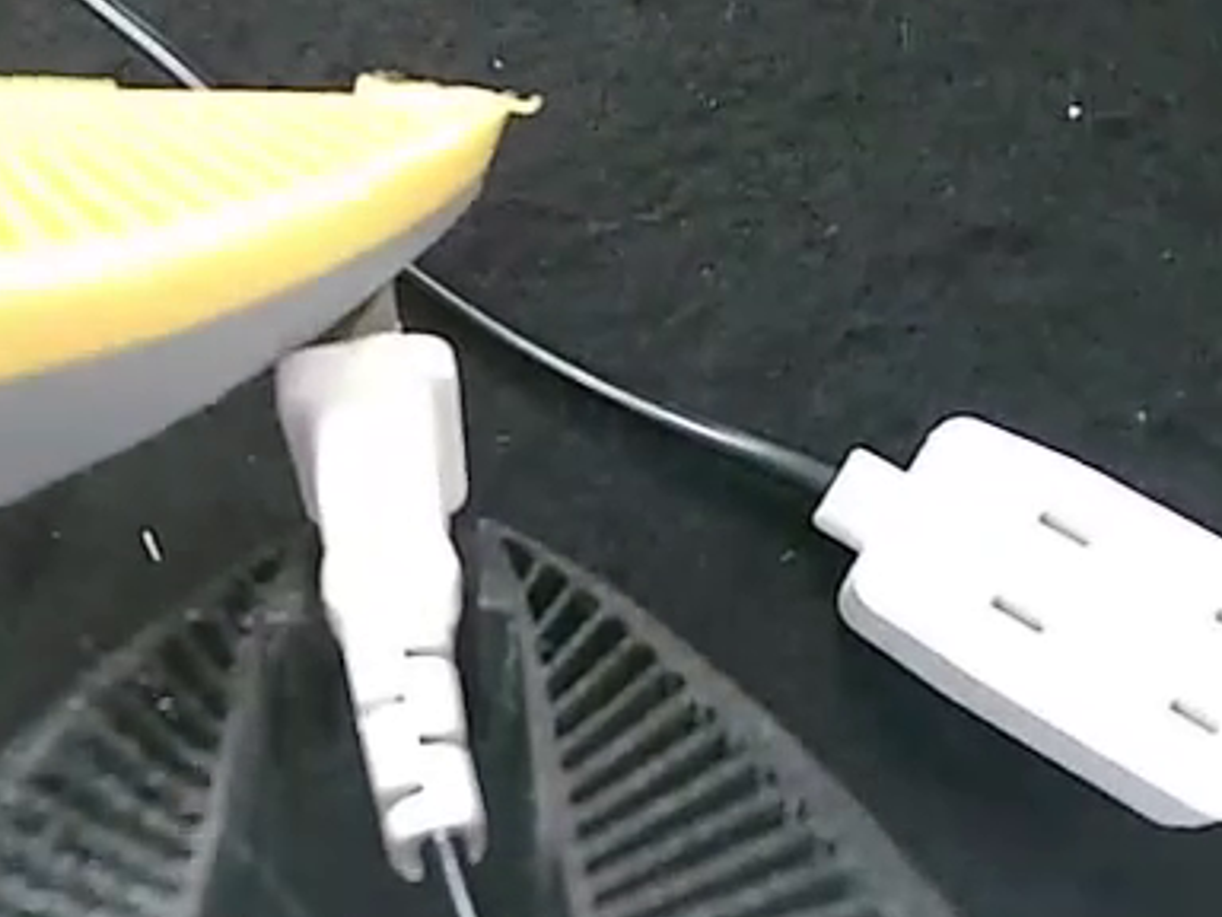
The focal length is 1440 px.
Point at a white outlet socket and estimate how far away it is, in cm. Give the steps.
Position in the image: (1086, 619)
Edge pixels: (999, 726), (1127, 487)
Size in the image = sqrt((1127 - 999)^2 + (726 - 487)^2) = 271 px
Physical size: about 3.1 cm
Distance = focal length * physical size / size in the image = 1440 * 3.1 / 271 = 16.5 cm
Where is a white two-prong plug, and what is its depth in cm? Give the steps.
Position in the image: (380, 504)
Edge pixels: (356, 340), (478, 854)
Size in the image = sqrt((478 - 356)^2 + (854 - 340)^2) = 528 px
Physical size: about 4.3 cm
Distance = focal length * physical size / size in the image = 1440 * 4.3 / 528 = 11.7 cm
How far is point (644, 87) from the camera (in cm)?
21.2
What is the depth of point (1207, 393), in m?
0.19
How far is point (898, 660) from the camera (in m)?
0.18
